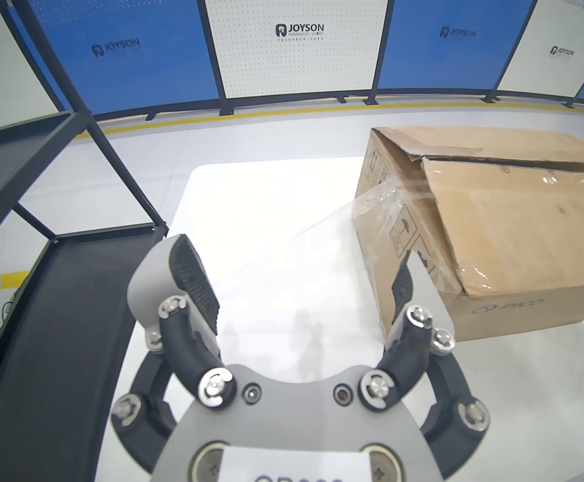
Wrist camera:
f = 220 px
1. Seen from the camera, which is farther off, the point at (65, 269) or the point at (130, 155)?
The point at (130, 155)
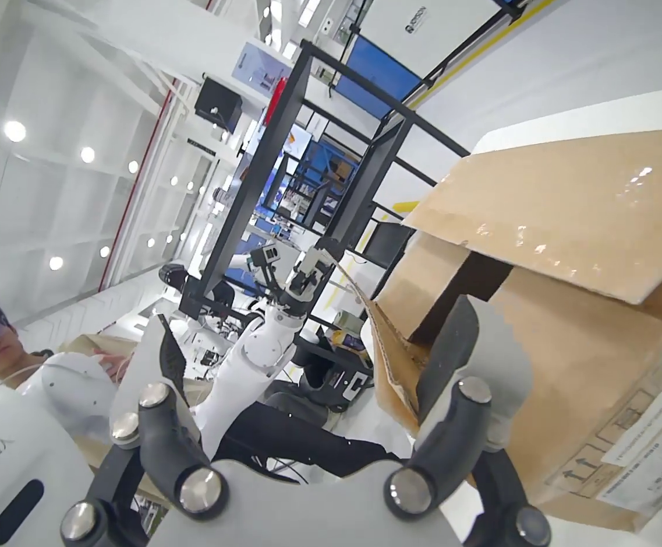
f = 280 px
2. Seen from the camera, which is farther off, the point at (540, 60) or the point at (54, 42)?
The point at (54, 42)
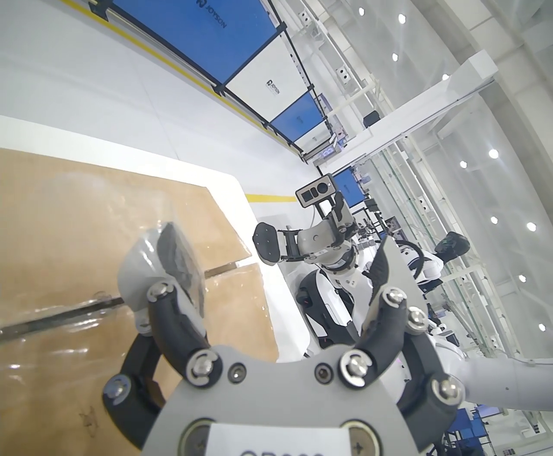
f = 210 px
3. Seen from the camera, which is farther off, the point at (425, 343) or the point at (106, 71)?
The point at (106, 71)
